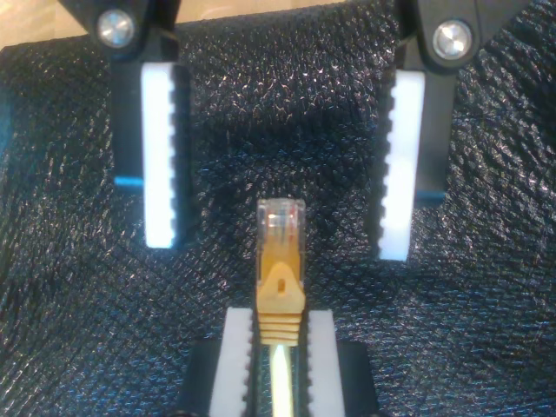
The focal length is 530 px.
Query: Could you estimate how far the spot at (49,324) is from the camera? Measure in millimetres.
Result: About 400mm.
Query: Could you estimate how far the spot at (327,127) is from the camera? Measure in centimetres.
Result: That's 42.0cm.
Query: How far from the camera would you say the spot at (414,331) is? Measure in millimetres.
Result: The spot at (414,331) sits about 379mm away.
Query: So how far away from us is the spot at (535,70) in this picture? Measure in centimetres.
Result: The depth is 42.0cm.
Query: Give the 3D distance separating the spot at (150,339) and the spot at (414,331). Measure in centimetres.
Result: approx 19.2cm
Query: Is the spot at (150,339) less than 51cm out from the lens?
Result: Yes.
